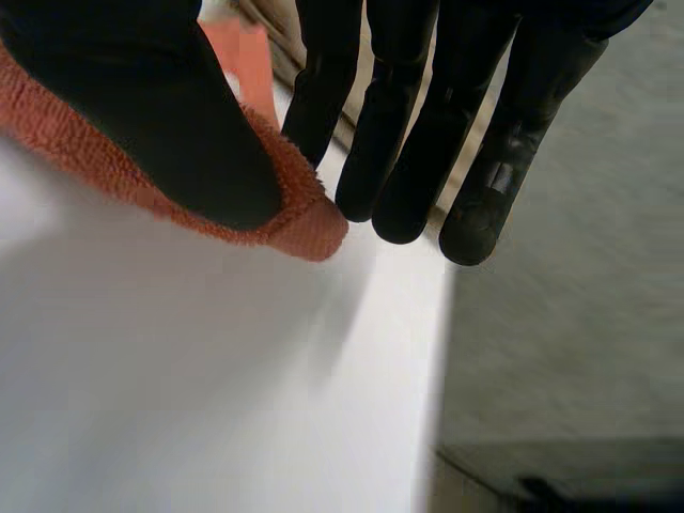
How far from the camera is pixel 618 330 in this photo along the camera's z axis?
2.504 feet

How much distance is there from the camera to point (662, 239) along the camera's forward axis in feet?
2.14

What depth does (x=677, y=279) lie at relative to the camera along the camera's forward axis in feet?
2.19

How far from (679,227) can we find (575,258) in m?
0.15

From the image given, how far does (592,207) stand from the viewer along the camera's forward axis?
679 millimetres

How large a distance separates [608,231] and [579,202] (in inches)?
2.60

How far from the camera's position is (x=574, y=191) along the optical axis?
0.67 metres

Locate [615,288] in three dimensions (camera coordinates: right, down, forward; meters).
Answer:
(0.478, 0.061, 0.721)

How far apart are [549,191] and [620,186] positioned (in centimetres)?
9.9

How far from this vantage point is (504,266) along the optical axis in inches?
31.29

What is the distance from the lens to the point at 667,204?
0.63 m

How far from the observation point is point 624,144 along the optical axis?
2.013ft

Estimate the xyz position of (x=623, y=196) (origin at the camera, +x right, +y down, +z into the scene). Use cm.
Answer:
(44.6, -8.9, 65.2)

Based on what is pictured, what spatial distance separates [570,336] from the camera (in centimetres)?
81.6

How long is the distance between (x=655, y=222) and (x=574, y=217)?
0.374ft

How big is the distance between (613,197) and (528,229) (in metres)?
0.14

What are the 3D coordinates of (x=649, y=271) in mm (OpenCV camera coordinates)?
(508, 31, 681)
